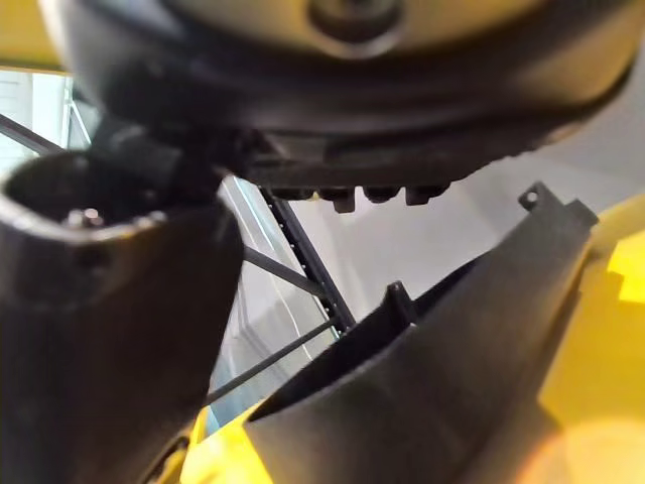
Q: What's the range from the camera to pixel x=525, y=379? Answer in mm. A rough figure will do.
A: It's 117 mm away.
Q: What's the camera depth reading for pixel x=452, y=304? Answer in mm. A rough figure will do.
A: Roughly 70 mm.
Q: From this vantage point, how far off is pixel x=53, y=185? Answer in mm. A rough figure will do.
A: 55 mm from the camera.
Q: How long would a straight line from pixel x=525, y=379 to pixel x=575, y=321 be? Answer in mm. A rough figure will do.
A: I'd say 46 mm.
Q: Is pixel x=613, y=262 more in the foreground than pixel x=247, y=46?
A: No
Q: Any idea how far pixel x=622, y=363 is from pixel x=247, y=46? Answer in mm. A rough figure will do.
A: Close to 118 mm.
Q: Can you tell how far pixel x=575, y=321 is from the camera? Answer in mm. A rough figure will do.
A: Looks like 83 mm.
